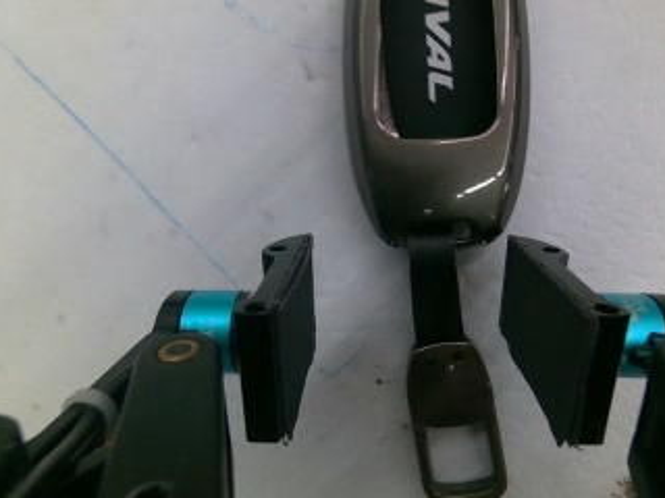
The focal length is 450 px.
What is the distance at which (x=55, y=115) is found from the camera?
0.134m

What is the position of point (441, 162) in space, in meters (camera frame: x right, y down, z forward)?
(0.024, -0.019, 0.096)

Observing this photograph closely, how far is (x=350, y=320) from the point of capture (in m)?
0.121

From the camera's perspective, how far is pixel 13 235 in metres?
0.138

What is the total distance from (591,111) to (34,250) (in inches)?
6.21

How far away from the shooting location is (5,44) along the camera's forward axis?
0.136 metres

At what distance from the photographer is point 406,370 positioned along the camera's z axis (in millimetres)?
111

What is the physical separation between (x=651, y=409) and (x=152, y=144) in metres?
0.128

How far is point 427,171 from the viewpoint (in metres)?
0.096

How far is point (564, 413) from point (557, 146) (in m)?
0.069

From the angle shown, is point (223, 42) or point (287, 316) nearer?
point (287, 316)

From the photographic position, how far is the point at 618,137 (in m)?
0.107

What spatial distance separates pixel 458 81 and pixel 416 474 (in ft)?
0.328

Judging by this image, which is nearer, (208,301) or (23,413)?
(208,301)

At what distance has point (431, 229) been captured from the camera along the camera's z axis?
100 millimetres

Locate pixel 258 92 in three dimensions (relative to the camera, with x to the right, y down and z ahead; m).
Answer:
(-0.020, -0.042, 0.123)

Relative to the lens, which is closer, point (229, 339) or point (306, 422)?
point (229, 339)
